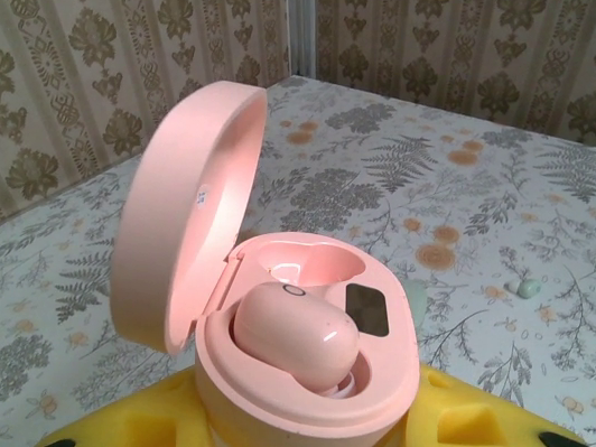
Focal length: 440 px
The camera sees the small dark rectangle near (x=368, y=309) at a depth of 3 inches.
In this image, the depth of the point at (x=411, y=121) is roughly 28 inches.
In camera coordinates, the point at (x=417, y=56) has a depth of 31 inches.
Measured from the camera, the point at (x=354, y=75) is 35 inches away.
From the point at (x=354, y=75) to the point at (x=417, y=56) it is 6 inches.
